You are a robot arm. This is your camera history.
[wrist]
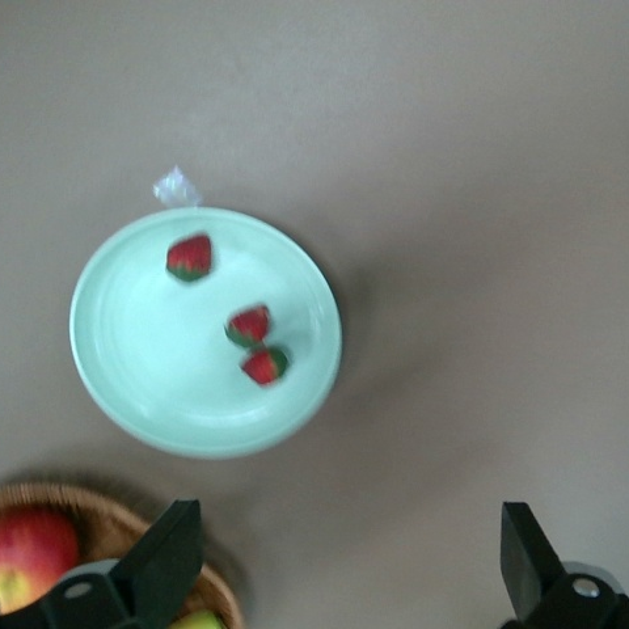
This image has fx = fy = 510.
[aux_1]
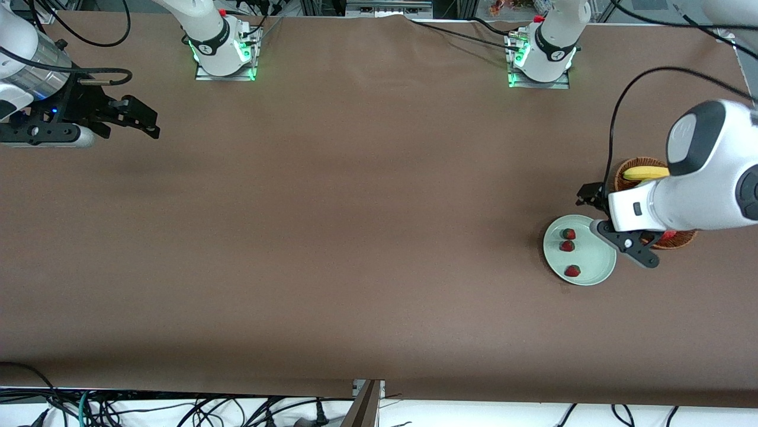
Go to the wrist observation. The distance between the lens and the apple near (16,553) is 37.1 cm.
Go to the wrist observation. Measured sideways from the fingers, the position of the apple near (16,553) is 26.2 cm to the left.
